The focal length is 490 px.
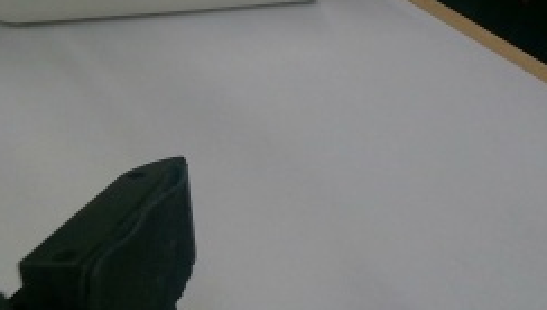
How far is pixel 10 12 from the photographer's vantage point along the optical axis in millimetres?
317

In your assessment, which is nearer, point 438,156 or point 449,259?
point 449,259

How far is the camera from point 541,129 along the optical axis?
0.343 meters

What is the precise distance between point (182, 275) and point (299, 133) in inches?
8.01

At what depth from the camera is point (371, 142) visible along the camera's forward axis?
29.3 centimetres

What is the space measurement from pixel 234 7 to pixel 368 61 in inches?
4.68

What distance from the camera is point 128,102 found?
286mm

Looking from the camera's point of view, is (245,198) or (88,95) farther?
(88,95)

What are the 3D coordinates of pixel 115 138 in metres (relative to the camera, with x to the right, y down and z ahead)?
(-0.078, -0.009, 0.260)

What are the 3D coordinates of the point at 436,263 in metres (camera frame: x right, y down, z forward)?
(0.078, 0.052, 0.225)

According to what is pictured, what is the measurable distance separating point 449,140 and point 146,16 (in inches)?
9.15

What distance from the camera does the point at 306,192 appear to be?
0.250m

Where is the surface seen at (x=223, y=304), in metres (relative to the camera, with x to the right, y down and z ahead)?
(-0.019, 0.058, 0.194)

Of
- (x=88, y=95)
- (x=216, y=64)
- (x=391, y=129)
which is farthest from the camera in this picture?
(x=216, y=64)

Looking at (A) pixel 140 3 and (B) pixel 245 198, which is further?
(A) pixel 140 3

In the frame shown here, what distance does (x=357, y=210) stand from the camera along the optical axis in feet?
0.805

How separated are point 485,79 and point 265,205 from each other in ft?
0.832

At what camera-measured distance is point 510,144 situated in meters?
0.317

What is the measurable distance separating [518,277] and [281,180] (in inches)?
5.06

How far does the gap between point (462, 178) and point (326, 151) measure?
0.277 ft

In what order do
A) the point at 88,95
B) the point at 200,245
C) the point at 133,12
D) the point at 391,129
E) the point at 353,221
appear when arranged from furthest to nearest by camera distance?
the point at 133,12
the point at 391,129
the point at 88,95
the point at 353,221
the point at 200,245

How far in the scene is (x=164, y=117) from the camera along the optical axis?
27.9cm

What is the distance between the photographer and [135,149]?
0.256 m
